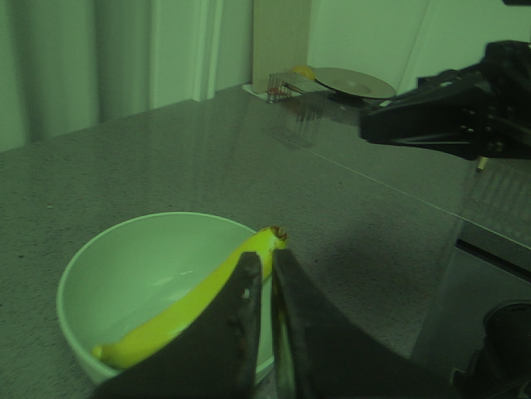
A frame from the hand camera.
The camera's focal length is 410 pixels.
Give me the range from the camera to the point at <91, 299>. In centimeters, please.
36.3 cm.
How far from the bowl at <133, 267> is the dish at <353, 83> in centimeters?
96.0 cm.
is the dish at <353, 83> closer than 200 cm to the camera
Yes.
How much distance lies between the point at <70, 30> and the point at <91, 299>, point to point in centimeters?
46.8 cm.
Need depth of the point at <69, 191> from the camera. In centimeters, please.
56.3 cm.
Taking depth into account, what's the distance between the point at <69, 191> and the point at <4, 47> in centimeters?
22.7 cm.
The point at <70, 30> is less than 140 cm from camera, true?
Yes.
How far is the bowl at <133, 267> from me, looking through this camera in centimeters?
41.6 cm.
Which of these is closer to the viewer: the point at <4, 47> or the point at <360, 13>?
The point at <4, 47>.
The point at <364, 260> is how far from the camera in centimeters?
57.9 cm.
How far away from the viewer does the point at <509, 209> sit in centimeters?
80.5 cm.
